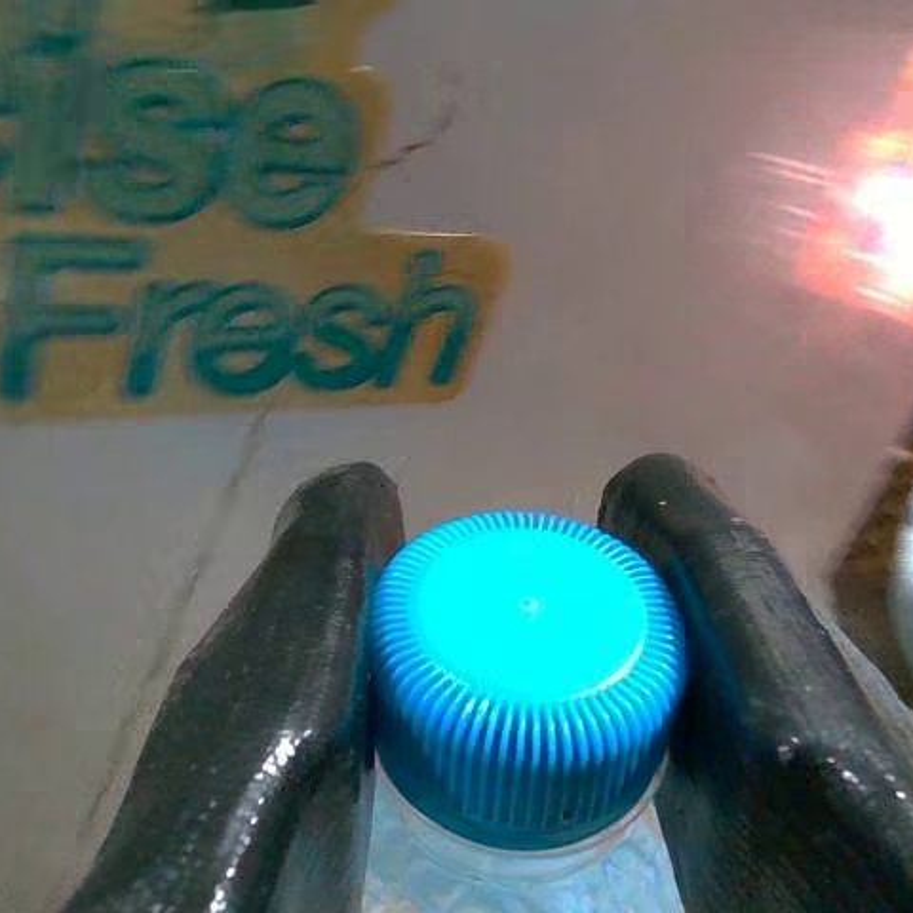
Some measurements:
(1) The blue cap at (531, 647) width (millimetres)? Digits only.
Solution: 28
